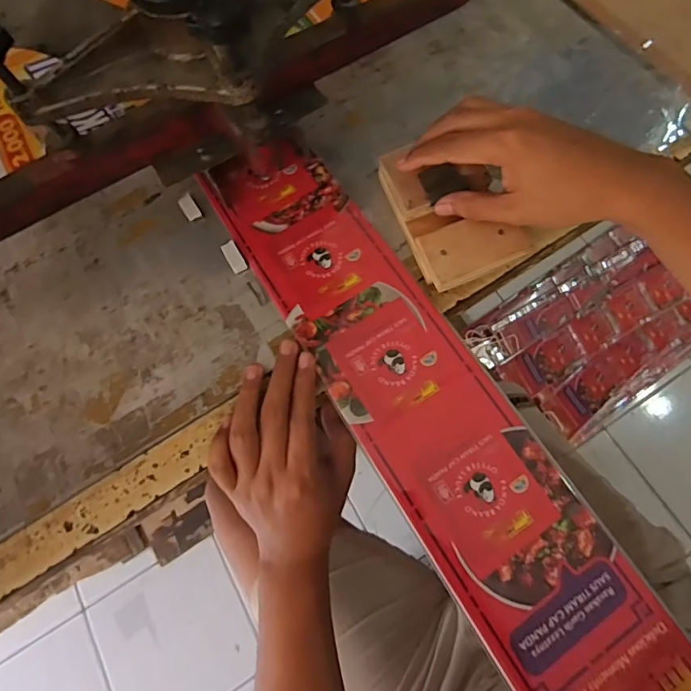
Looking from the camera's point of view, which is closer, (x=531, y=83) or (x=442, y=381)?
(x=442, y=381)

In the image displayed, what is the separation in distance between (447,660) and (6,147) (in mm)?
642

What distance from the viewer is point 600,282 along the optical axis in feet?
4.127

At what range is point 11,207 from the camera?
0.395 m

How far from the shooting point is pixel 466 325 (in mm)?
1331

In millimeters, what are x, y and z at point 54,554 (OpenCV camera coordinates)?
(-198, 140, 384)

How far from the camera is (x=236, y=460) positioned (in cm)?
38.4

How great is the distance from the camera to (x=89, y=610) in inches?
48.64

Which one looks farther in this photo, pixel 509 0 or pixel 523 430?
pixel 509 0

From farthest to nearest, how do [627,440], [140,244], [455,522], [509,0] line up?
[627,440], [509,0], [140,244], [455,522]

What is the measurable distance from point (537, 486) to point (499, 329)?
0.913 metres

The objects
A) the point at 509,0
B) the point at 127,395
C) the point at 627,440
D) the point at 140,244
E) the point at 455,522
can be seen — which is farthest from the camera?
the point at 627,440

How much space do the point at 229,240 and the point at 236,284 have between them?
41 millimetres

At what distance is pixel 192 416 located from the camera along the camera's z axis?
0.400m

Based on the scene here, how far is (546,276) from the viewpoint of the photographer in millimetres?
1390

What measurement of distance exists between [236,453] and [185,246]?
183 millimetres

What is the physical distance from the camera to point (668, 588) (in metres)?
0.479

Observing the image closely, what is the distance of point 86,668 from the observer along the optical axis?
3.934 feet

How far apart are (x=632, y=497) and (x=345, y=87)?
119.4 cm

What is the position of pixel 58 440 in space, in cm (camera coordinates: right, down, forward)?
(-21.2, 6.7, 40.4)

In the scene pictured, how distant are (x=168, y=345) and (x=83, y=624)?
42.96 inches

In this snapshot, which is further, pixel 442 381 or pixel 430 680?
pixel 430 680

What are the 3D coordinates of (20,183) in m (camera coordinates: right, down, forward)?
(-0.245, -0.125, 0.391)
